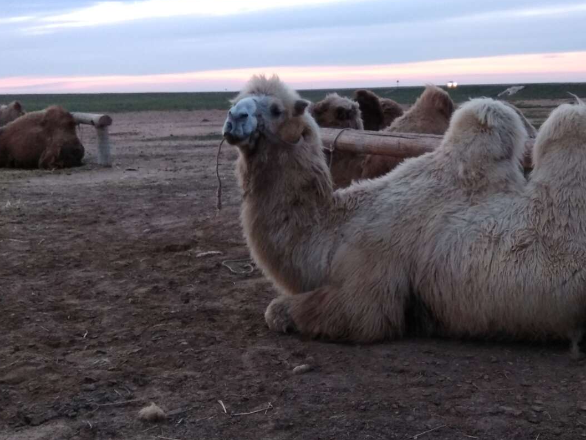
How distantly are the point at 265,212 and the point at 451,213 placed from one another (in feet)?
3.86

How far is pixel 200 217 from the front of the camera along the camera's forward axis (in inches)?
408

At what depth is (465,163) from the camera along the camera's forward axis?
530 centimetres

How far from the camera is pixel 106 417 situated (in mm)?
4275

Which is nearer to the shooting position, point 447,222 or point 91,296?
point 447,222

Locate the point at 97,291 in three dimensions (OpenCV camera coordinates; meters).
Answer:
(-1.47, 0.53, 6.87)

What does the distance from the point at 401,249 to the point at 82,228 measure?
212 inches

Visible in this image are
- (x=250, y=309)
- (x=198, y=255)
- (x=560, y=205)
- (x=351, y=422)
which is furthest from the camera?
(x=198, y=255)

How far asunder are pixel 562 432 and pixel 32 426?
2.39 m

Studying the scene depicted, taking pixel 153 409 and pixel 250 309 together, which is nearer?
pixel 153 409

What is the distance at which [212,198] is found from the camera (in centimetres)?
1203

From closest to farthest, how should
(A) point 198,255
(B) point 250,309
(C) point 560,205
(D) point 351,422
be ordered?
(D) point 351,422 < (C) point 560,205 < (B) point 250,309 < (A) point 198,255

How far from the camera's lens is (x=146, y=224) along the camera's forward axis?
9898 mm

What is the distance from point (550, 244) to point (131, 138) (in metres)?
22.3

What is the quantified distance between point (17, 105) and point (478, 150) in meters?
19.3

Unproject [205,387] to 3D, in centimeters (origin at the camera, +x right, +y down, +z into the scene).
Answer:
(-44, 85, 463)

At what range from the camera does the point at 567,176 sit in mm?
4984

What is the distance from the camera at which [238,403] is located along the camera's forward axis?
4.37 meters

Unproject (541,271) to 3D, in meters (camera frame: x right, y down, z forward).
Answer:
(1.36, 0.28, 4.75)

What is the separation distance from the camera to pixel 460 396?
14.1 feet

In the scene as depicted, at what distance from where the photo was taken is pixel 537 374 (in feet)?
14.9

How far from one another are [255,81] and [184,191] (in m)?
7.21

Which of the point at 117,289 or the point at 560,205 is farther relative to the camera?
the point at 117,289
